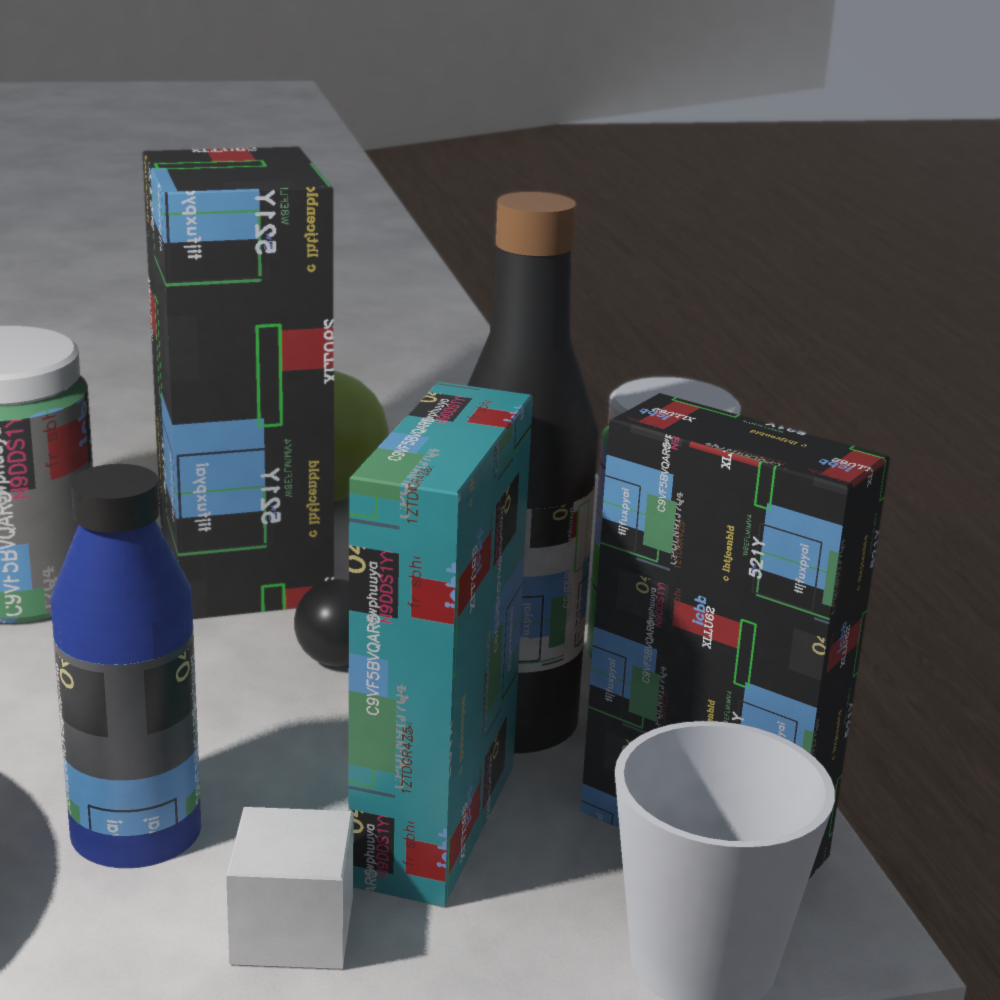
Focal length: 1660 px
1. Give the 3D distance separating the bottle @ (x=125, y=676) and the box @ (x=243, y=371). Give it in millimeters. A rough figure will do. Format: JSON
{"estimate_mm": 205}
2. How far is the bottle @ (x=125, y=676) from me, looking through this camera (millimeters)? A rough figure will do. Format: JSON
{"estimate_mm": 591}
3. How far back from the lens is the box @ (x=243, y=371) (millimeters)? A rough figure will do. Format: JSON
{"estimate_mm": 756}
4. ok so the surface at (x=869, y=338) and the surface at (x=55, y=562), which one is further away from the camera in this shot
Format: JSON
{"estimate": "surface at (x=869, y=338)"}
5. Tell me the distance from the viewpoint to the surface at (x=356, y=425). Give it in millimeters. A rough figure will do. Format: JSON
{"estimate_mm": 891}
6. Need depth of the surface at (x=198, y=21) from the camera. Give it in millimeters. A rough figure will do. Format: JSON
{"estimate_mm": 4434}
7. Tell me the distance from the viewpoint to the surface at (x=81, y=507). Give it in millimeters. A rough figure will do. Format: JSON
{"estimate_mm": 578}
